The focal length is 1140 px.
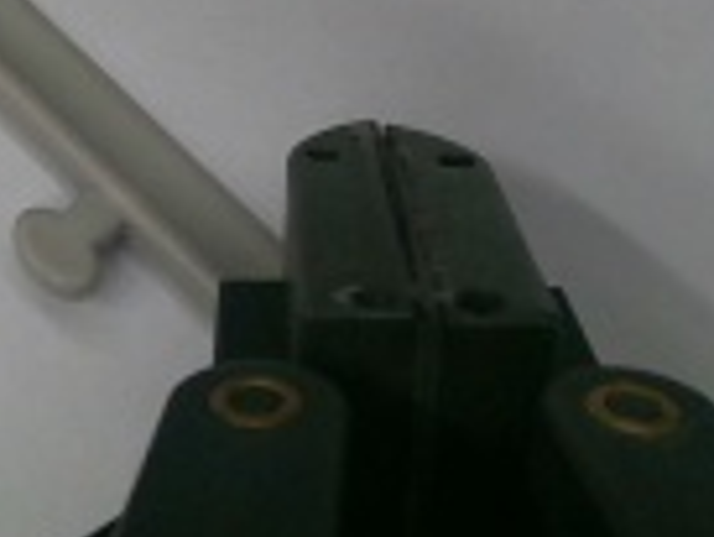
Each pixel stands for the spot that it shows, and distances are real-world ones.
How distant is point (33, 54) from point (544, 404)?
0.070 meters

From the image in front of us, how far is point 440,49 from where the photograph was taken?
0.398 feet

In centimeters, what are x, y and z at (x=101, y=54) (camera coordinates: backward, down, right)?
(-11.9, -2.3, -2.8)

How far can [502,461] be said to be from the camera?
81mm

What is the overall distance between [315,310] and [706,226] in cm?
5.7

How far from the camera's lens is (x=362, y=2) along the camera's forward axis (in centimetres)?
12.1

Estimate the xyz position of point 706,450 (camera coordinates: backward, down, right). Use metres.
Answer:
(-0.072, 0.011, 0.021)

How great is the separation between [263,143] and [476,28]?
30 millimetres

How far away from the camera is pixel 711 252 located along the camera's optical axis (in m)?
0.119

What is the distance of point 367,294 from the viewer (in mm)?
80

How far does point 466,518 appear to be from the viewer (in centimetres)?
8.2

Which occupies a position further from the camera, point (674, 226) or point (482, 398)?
point (674, 226)

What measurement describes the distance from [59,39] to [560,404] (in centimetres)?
7.1

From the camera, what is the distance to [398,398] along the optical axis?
79mm

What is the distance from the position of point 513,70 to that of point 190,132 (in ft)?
0.121

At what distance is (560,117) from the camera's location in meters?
0.120

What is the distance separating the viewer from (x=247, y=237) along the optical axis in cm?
9.5

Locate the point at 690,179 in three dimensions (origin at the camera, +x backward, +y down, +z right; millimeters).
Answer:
(-120, -9, 34)
